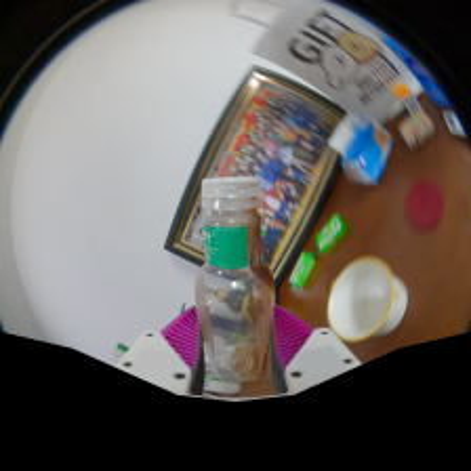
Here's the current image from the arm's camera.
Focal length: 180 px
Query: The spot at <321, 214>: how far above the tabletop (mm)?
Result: 0
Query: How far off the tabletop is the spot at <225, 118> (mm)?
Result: 327
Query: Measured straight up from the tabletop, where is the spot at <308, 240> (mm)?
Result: 0
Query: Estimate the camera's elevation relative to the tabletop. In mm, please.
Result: 278
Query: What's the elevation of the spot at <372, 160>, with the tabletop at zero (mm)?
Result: 34
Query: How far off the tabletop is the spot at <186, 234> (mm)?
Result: 295
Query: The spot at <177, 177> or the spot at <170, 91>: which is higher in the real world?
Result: spot at <170, 91>
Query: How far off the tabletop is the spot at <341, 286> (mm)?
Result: 82
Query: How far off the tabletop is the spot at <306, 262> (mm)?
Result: 19
